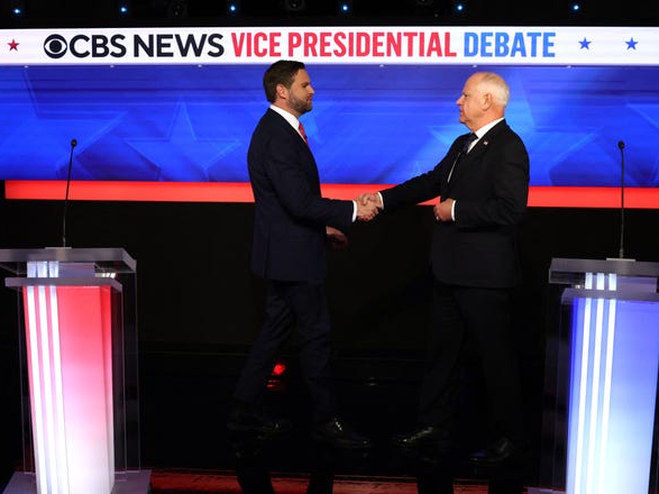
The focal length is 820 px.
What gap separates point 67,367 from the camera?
2.48 meters

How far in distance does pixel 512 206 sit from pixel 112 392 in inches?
60.5

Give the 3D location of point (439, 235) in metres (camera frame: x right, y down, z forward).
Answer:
(0.43, -0.05, 3.21)

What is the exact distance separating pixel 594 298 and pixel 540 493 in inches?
25.5

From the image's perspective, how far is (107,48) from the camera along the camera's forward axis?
4.87 m

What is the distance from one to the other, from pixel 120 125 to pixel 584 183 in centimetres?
278

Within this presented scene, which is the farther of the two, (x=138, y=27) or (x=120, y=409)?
(x=138, y=27)

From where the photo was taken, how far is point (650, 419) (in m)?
2.43

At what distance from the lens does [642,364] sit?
2.42 metres

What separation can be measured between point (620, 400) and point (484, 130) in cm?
118

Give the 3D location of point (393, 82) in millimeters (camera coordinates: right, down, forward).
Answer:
(378, -973, 4848)

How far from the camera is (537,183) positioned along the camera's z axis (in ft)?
15.8

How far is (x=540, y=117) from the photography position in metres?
4.80

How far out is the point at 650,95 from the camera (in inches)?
186

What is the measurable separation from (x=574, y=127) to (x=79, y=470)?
3458 mm

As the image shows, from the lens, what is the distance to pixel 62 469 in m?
2.48

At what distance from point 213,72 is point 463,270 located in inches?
95.8

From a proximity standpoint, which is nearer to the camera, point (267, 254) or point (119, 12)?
point (267, 254)

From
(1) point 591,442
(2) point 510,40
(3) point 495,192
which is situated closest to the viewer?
(1) point 591,442

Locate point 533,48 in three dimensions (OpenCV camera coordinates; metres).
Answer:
(1.17, -1.13, 4.69)

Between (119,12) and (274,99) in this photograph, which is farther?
(119,12)

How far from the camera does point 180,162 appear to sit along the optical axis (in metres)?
4.97

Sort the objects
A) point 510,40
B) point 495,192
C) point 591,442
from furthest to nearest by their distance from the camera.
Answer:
point 510,40, point 495,192, point 591,442
